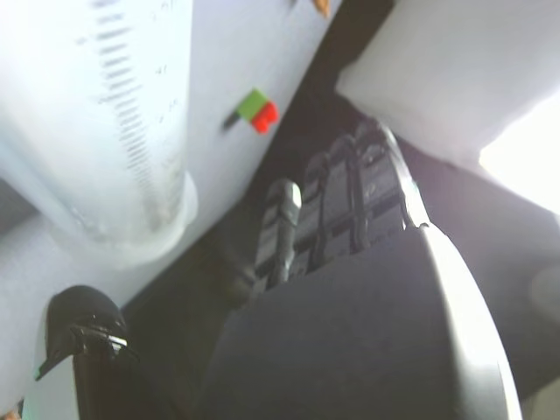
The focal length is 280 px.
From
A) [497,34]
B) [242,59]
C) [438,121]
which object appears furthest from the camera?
[438,121]

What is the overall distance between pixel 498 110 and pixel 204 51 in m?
0.443

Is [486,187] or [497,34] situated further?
[486,187]

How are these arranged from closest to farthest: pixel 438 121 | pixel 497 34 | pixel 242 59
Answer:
pixel 242 59 < pixel 497 34 < pixel 438 121

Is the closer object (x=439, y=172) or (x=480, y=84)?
(x=480, y=84)

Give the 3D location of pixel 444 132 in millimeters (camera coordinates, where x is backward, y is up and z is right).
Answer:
(-491, 148, 257)

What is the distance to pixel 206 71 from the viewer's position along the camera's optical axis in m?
0.209

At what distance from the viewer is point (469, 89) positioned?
0.423m

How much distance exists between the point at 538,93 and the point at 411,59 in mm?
181

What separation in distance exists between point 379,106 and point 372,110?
0.053 feet

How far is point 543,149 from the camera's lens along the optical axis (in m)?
0.449

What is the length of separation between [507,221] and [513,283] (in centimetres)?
20.5

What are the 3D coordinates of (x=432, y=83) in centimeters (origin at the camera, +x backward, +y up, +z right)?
(-44.0, 20.9, 21.2)

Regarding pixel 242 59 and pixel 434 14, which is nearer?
pixel 242 59

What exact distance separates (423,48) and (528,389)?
1178 millimetres

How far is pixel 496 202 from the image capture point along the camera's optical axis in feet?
1.960

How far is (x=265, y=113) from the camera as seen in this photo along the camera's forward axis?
30.6 cm

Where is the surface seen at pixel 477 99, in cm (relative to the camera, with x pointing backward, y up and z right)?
(-42.9, 18.1, 27.5)

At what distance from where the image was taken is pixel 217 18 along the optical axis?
175 millimetres

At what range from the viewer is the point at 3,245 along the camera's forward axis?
0.182 meters

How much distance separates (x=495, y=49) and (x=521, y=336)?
82.5 cm

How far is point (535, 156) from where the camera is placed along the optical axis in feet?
1.522

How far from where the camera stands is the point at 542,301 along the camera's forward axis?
737 millimetres
